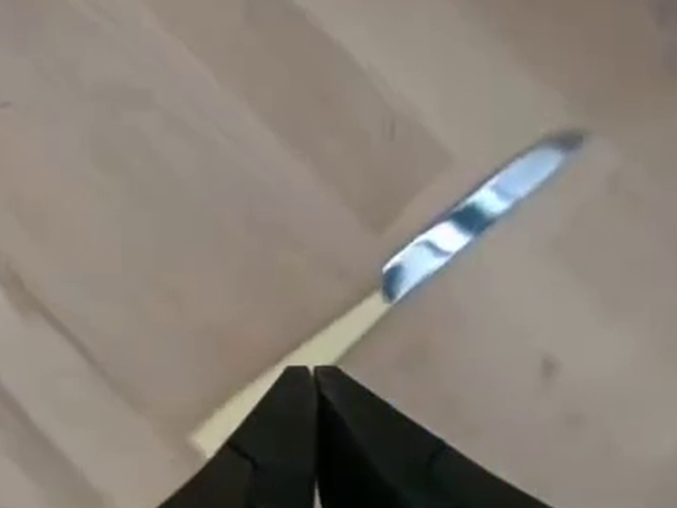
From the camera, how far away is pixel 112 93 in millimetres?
290

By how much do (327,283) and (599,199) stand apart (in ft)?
0.393

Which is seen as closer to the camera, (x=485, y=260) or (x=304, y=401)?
(x=304, y=401)

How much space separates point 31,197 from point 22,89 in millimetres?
53

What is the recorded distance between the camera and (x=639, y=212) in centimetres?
28.1

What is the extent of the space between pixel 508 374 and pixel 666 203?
0.096 m

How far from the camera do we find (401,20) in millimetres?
284

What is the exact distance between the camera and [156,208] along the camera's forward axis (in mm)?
290

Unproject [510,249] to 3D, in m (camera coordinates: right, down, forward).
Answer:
(0.073, -0.002, 0.283)

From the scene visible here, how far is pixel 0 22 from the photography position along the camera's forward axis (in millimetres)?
292

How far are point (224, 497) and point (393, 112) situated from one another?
0.800ft

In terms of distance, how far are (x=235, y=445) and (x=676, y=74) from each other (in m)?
0.272

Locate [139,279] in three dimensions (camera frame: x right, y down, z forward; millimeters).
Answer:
(-97, 12, 291)

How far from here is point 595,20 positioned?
281 millimetres

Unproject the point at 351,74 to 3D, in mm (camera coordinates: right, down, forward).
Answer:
(4, -80, 285)

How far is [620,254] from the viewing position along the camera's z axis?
0.281m

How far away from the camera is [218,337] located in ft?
0.951

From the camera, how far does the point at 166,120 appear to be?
0.289 metres

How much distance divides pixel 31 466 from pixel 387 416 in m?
0.281

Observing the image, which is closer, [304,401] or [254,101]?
[304,401]

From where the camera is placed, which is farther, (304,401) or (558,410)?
(558,410)
